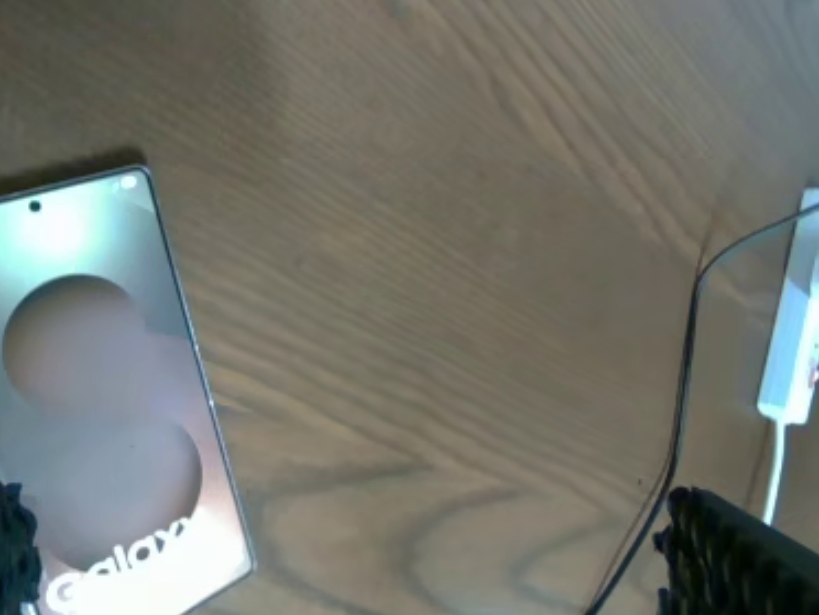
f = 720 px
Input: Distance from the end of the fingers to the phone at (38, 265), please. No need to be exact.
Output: 17 centimetres
